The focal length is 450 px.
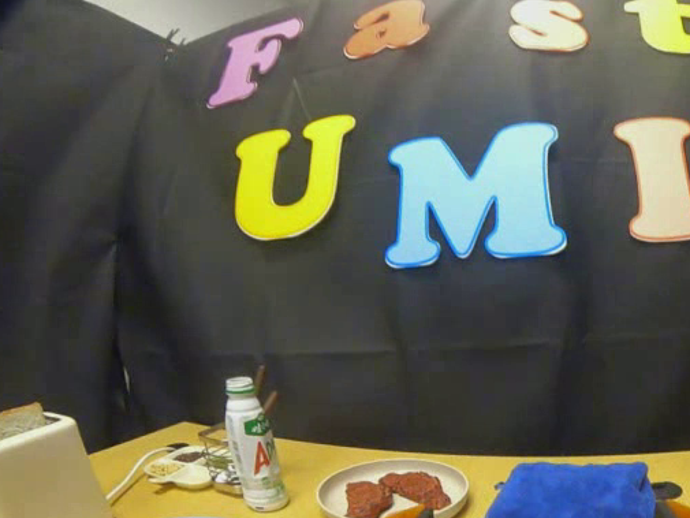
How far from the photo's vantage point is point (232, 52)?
48.96 inches

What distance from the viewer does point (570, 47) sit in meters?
0.808

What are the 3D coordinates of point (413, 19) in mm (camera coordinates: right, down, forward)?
(88, -701, 997)

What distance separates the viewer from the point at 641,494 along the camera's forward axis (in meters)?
0.310

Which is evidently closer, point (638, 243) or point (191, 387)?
point (638, 243)

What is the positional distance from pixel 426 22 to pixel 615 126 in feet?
1.855

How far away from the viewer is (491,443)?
0.733m

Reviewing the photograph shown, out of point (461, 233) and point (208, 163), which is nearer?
point (461, 233)

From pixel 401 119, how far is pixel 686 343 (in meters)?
0.781

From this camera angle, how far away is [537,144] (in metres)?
0.791

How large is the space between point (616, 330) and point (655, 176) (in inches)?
13.71

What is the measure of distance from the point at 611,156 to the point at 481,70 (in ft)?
1.194

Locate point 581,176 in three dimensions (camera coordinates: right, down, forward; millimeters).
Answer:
(420, -191, 743)

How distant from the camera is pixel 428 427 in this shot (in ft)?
2.596

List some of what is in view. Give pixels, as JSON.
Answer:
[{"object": "toaster", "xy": [33, 489]}]

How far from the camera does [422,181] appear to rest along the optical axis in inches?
34.59

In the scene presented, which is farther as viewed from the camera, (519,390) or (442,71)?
(442,71)

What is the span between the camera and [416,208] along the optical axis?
0.874 m
